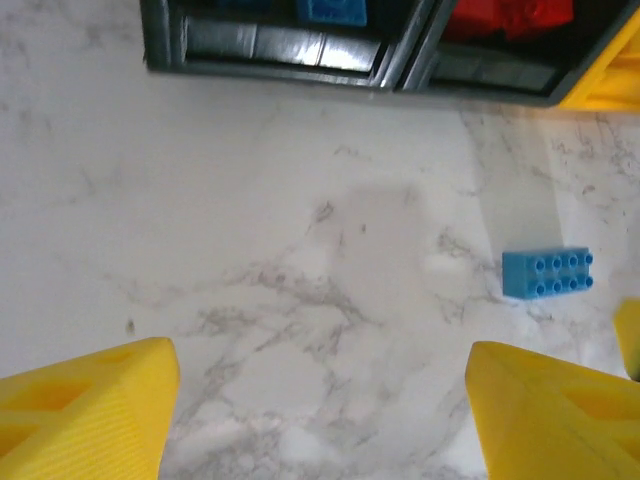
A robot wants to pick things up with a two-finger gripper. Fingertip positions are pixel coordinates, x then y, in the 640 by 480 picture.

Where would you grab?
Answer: [[538, 234], [541, 306]]

